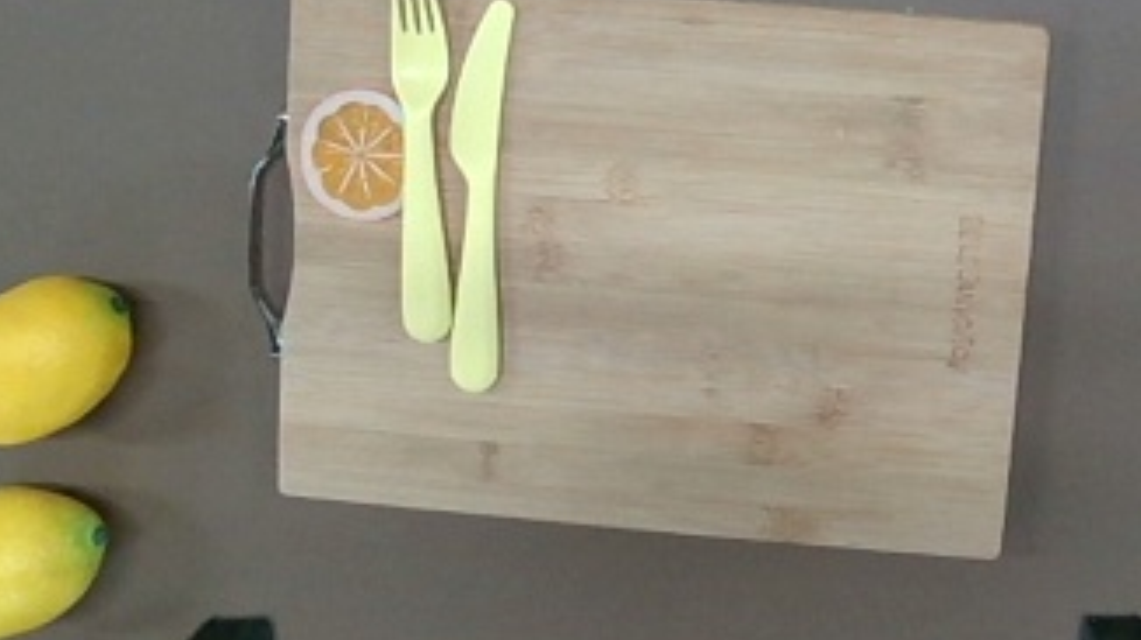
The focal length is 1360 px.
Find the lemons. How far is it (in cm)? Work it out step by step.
Pixel: (33, 358)
Edge pixels: (4, 296), (69, 427)
Size in pixels = sqrt((69 - 4)^2 + (427 - 296)^2) = 146 px
Actual size ≈ 6.4 cm
Distance from the camera = focal length * actual size / size in pixels = 1360 * 6.4 / 146 = 59.6 cm
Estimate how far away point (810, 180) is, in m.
0.585
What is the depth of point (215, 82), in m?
0.609
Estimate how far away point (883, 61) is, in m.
0.579
